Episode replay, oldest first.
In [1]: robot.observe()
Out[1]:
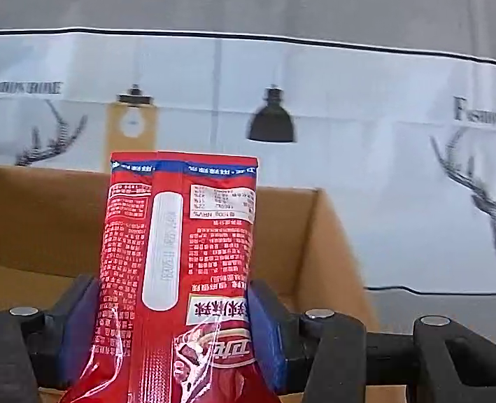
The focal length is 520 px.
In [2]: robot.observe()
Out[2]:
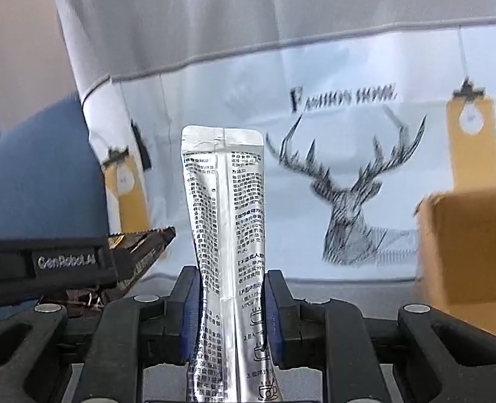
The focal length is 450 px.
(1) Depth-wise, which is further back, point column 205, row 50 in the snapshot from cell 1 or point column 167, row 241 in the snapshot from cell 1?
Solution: The farther one is point column 205, row 50 in the snapshot from cell 1.
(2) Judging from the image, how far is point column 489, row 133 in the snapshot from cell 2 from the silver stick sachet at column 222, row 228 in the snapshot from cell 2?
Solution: Around 42.6 cm.
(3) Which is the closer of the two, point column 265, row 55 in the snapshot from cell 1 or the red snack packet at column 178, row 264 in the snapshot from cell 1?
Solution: That would be the red snack packet at column 178, row 264 in the snapshot from cell 1.
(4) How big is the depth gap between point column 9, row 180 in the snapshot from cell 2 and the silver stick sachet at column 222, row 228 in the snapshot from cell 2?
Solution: Something like 23.4 cm.
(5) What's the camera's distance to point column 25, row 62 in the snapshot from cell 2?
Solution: Approximately 81.9 cm.
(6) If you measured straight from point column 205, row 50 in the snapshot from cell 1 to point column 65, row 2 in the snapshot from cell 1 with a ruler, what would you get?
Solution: I get 18.7 cm.
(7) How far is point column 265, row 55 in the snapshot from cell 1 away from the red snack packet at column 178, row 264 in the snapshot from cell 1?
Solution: That's roughly 50.3 cm.
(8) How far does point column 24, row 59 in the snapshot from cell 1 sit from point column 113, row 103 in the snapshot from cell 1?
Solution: 13.1 cm
